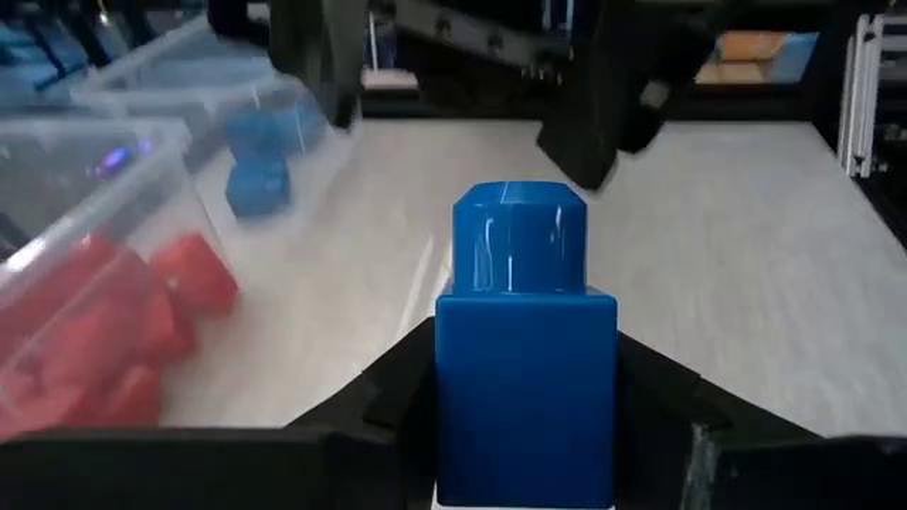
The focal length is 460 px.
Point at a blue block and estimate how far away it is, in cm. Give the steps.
Pixel: (525, 325)
Endpoints: (437, 345), (615, 345)
Apparent size = 615 - 437 = 178 px
Physical size: about 3.0 cm
Distance from the camera = focal length * physical size / apparent size = 460 * 3.0 / 178 = 7.8 cm
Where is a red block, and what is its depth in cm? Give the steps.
Pixel: (187, 264)
Endpoints: (177, 295), (220, 261)
Apparent size = sqrt((220 - 177)^2 + (295 - 261)^2) = 55 px
Physical size: about 4.3 cm
Distance from the camera = focal length * physical size / apparent size = 460 * 4.3 / 55 = 36.0 cm
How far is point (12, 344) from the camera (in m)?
0.219
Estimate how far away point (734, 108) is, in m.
0.518
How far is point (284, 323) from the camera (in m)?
0.365
